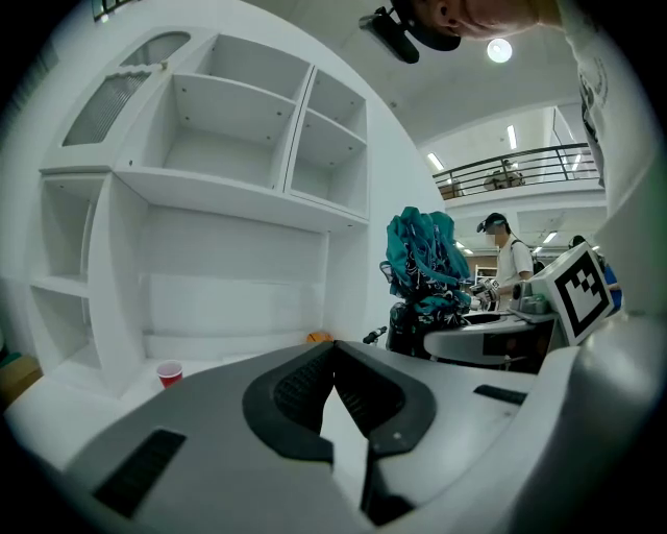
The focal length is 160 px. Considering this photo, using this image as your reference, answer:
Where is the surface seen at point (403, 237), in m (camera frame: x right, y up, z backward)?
(0.072, 0.029, -0.152)

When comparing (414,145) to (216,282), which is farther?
(414,145)

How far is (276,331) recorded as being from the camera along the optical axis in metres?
0.58

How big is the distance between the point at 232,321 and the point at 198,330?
0.13 meters

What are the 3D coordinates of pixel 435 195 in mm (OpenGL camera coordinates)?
(1158, 801, -1533)

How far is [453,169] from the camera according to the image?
10.427ft

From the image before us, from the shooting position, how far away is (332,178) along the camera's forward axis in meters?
0.69

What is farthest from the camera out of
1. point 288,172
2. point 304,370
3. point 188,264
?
point 188,264

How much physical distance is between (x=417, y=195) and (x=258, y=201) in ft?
4.47

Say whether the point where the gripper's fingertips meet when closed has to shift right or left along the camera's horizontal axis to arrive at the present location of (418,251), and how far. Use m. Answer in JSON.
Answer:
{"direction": "right", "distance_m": 0.076}

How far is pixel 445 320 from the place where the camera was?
13.1 cm

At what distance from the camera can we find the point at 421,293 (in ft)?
0.47

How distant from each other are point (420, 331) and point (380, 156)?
1.15 meters

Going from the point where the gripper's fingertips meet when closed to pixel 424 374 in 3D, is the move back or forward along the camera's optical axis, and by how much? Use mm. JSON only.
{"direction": "back", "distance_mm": 53}

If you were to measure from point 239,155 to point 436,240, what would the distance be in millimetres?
694

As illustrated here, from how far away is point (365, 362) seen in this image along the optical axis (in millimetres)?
75

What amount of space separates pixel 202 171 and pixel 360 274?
0.67 m

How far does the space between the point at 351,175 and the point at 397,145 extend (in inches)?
37.29

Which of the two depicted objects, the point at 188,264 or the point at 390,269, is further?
the point at 188,264

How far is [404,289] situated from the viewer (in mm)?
156

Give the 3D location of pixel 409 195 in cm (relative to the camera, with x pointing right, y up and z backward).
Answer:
(60.9, 56.7, -114.3)

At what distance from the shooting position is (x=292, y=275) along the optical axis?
0.62 meters

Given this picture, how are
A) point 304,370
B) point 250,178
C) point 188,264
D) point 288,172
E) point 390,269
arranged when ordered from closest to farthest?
1. point 304,370
2. point 390,269
3. point 288,172
4. point 188,264
5. point 250,178

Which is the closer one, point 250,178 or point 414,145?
point 250,178

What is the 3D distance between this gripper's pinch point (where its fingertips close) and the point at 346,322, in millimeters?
487

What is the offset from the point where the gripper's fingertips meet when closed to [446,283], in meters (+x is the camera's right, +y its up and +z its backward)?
(0.100, 0.036, -0.021)

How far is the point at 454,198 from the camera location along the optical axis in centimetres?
307.0
